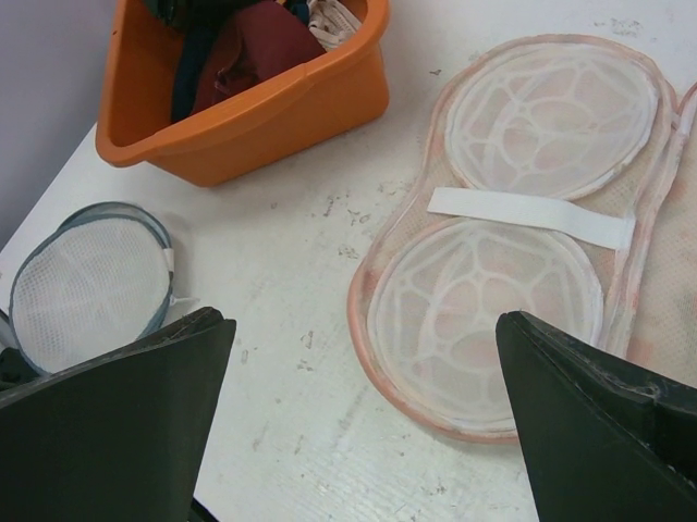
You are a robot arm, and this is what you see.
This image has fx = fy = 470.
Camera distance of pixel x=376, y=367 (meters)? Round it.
0.32 m
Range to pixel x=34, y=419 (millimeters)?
67 mm
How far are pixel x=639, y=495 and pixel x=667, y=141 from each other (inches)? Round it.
12 in
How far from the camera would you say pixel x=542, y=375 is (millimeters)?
109 mm
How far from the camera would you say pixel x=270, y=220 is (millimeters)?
450 mm
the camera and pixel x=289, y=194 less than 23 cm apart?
no
